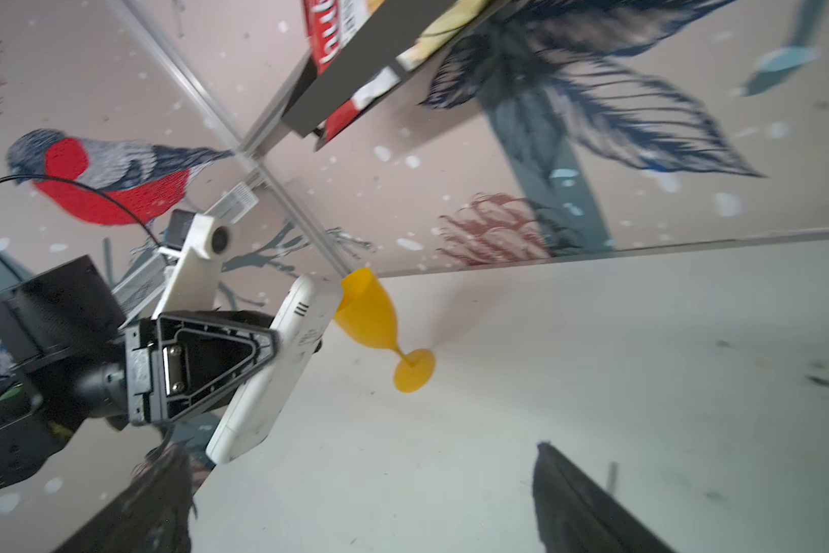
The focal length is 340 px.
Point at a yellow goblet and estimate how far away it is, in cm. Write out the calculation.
Pixel: (367, 313)
Opposite edges: (342, 281), (421, 386)
Size in pixels = √((421 - 342)² + (386 - 281)²) = 131 px
Real size ≈ 18.4 cm
Depth = focal length × real size / size in pixels = 340 × 18.4 / 131 = 47.8 cm
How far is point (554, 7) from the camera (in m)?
0.347
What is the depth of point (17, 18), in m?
0.631
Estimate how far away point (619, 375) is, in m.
0.334
